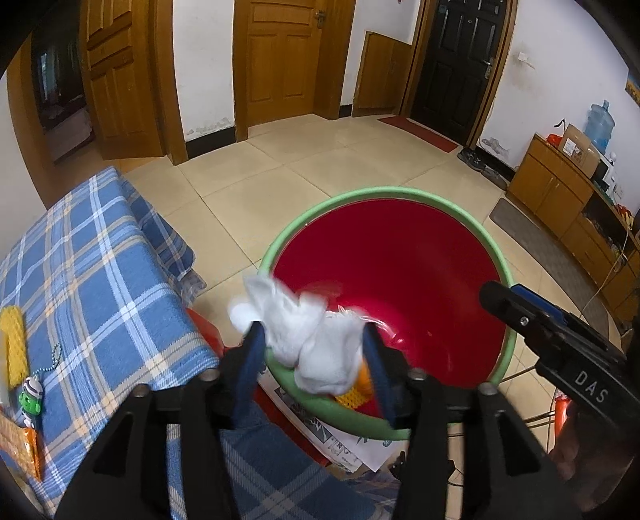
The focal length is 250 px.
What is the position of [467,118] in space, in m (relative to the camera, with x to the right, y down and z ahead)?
(1.501, -1.468, 1.801)

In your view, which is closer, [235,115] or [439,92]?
[235,115]

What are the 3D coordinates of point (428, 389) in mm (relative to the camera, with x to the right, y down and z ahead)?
(36, 40, 66)

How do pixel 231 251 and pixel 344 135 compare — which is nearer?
pixel 231 251

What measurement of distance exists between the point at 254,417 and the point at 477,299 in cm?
24.8

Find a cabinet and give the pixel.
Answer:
(560, 188)

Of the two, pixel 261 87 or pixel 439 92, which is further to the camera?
pixel 439 92

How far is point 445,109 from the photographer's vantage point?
194.3 centimetres

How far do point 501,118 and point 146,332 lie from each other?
2.620 m

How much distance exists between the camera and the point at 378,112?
85.19 inches

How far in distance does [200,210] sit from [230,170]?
35.3cm

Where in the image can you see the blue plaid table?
(100,280)

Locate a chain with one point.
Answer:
(31, 400)

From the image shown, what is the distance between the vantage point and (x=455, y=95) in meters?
1.749

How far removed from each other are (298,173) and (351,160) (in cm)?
38.4

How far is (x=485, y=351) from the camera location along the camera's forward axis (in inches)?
7.29

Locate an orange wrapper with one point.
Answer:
(20,444)

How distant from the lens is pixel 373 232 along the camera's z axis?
0.296 meters

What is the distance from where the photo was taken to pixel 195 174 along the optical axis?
1197 millimetres

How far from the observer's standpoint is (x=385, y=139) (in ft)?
5.694

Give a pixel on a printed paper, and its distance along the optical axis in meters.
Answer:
(329, 439), 0.307 meters

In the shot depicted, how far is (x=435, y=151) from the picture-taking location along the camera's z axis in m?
1.752
